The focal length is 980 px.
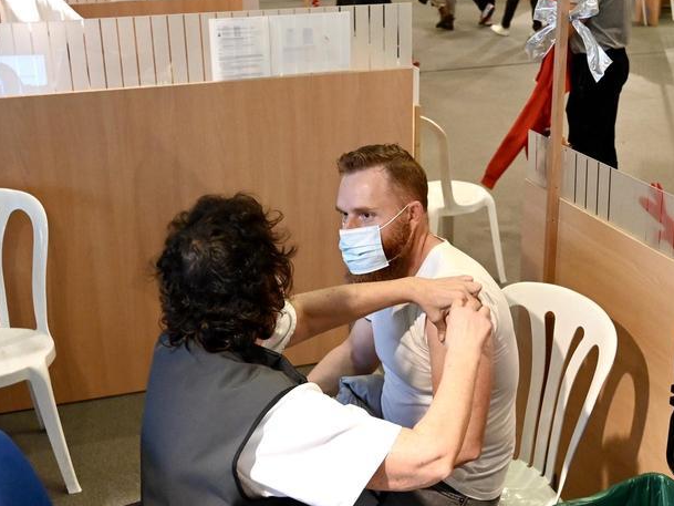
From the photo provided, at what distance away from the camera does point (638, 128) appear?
6374mm

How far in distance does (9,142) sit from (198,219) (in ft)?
5.98

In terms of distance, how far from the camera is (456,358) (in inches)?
60.8

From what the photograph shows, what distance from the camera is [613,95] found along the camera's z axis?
4.26m

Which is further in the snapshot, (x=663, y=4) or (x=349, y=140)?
(x=663, y=4)

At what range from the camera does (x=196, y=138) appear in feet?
10.7

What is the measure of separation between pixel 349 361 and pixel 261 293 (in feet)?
2.58

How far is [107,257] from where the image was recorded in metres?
3.29

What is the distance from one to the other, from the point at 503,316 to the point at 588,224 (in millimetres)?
547

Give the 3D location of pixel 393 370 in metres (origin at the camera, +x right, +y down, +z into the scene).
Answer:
(0.11, 0.23, 1.93)

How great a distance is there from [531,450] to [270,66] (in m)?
1.64

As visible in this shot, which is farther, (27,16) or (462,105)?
(462,105)

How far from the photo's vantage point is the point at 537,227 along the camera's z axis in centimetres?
248

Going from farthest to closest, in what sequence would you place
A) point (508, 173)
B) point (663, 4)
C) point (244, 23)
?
1. point (663, 4)
2. point (508, 173)
3. point (244, 23)

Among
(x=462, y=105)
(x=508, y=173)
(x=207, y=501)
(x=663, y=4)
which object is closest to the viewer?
(x=207, y=501)

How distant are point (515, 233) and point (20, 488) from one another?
3.46m

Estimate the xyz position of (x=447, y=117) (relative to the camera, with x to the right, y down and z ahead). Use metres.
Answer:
(0.77, -0.94, 6.76)

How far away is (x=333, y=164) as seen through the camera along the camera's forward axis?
3.39m

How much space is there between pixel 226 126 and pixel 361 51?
545 millimetres

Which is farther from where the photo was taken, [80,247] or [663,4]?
[663,4]

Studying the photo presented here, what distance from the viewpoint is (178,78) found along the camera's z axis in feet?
11.1

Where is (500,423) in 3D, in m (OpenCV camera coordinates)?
(0.32, 0.33, 1.89)

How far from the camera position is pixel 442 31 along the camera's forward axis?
10.2m
